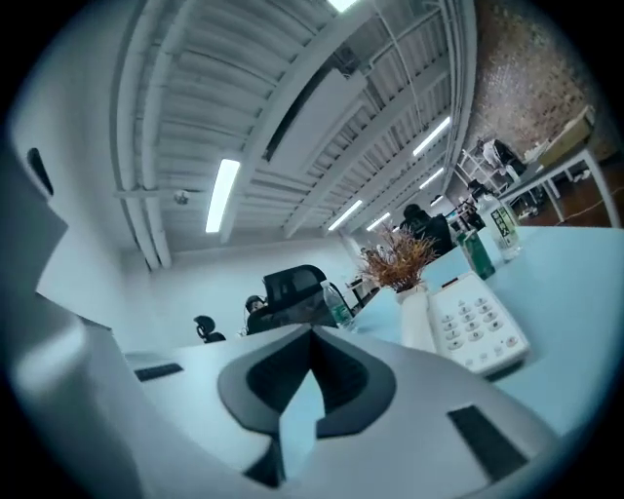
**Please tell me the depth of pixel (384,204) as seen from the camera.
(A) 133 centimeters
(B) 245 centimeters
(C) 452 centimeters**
C

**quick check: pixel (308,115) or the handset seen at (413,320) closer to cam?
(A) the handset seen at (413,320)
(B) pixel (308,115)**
A

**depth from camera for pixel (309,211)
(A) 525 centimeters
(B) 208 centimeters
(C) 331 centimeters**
C

